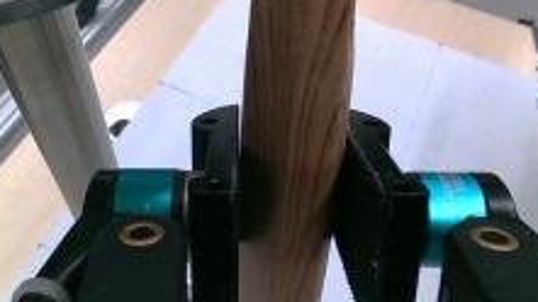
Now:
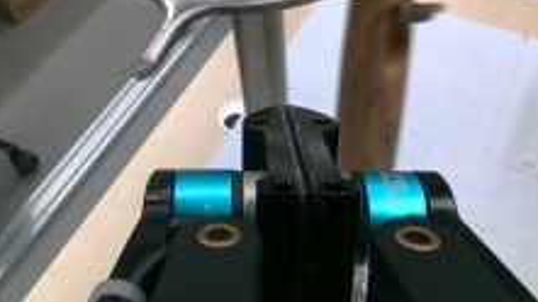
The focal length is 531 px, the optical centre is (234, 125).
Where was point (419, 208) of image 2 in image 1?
on the gripper
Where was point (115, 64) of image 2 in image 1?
hidden
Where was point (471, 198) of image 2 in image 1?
hidden
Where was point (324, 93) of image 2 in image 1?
[226, 100]
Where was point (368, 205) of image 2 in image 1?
on the gripper
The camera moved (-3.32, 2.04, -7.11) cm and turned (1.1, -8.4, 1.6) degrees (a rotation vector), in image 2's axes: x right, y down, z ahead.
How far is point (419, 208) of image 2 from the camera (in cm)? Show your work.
Same point in image 1: it moves with the camera, so can't triangulate
Depth by eye ≈ 8.4 cm
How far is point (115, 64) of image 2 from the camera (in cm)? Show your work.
Same point in image 1: hidden, so can't triangulate
Depth by eye ≈ 153.2 cm
